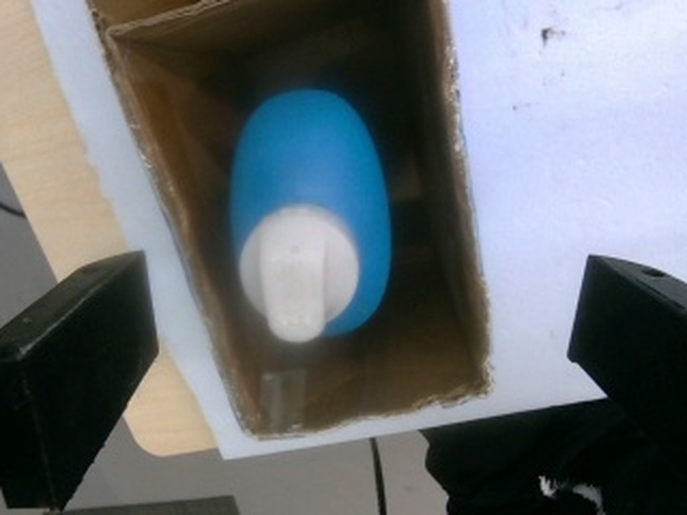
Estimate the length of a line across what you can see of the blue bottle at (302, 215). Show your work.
True span ~ 5.1 cm
Edges: (231, 224), (387, 205)
Span in the image = sqrt((387 - 231)**2 + (224 - 205)**2) = 157 px
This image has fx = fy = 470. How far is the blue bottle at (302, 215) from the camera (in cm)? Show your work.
Distance = focal length * true span / span in the image = 470 * 5.1 / 157 = 15.3 cm
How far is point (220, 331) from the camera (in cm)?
17.2
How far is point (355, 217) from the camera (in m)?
0.140
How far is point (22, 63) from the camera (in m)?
0.327
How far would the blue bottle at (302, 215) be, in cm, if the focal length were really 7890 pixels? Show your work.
Distance = focal length * true span / span in the image = 7890 * 5.1 / 157 = 256.3 cm
